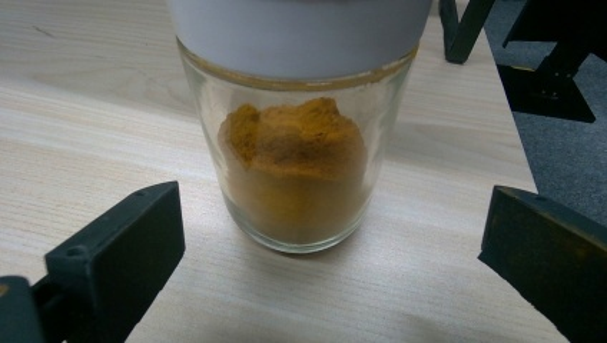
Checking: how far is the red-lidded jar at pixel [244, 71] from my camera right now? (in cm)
I'd need a view that shows the red-lidded jar, and this one doesn't.

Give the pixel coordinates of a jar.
[297, 165]

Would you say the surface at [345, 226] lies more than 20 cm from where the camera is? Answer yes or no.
No.

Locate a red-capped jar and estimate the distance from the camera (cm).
This photo doesn't show any red-capped jar.

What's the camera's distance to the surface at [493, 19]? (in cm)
170.2 cm.

